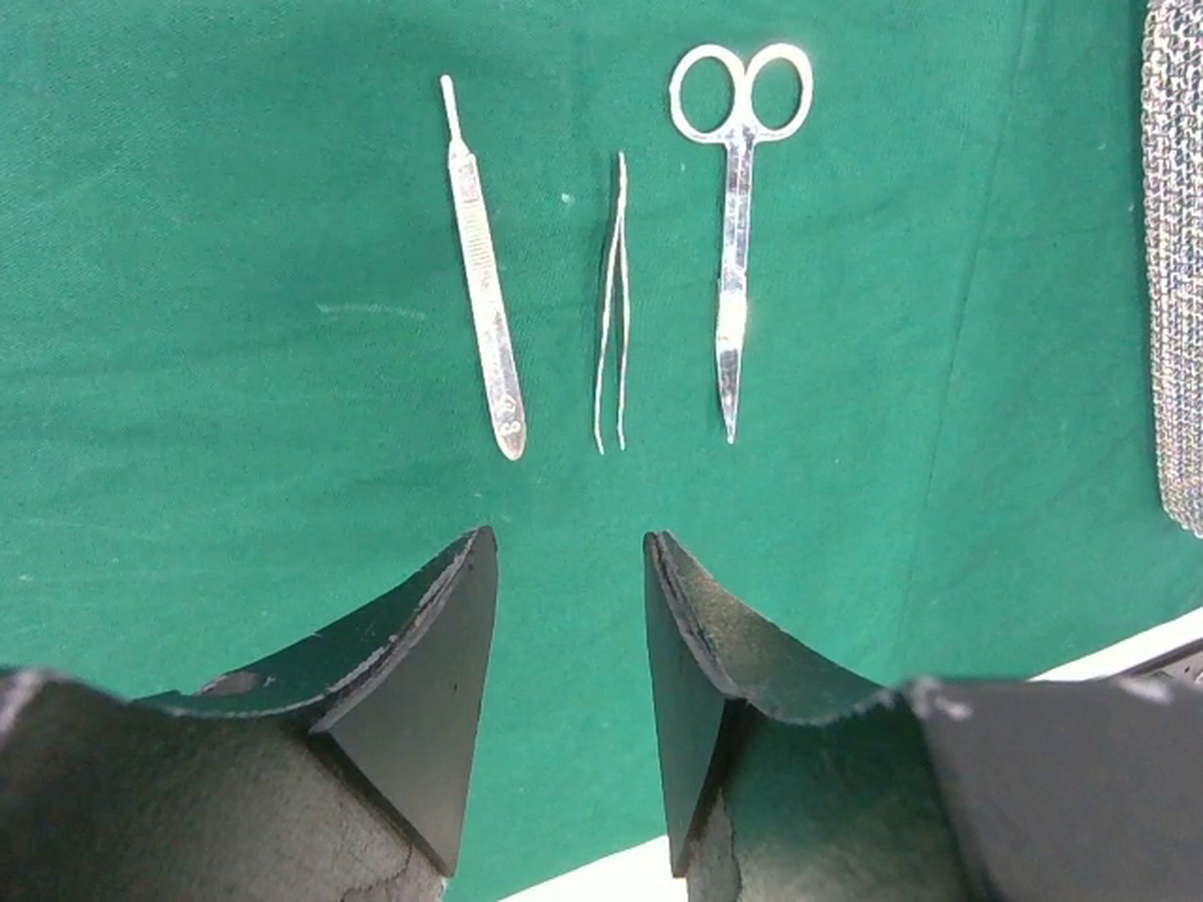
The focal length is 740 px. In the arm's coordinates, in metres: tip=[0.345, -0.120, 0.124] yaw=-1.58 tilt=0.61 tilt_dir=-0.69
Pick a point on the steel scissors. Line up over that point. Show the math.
Steel scissors: at (741, 132)
Where the gripper would land: (453, 387)
Offset right in the picture ≈ 0.100 m
Offset up in the picture ≈ 0.076 m
Picture right, in the arm's axes = (cos(yaw), sin(yaw)) = (cos(-1.58), sin(-1.58)) = (-0.009, -1.000)
Picture up, in the arm's axes = (-sin(yaw), cos(yaw)) = (1.000, -0.009)
Move = offset right × picture right + offset up × picture up = 0.100 × (-0.009, -1.000) + 0.076 × (1.000, -0.009) = (0.075, -0.101) m
Goal = tip + move = (0.345, -0.120) + (0.075, -0.101) = (0.420, -0.221) m
Distance to move = √(0.075² + (-0.101)²) = 0.126 m
Lined up to begin with (within 0.02 m)? 0.126 ≥ 0.02, so no
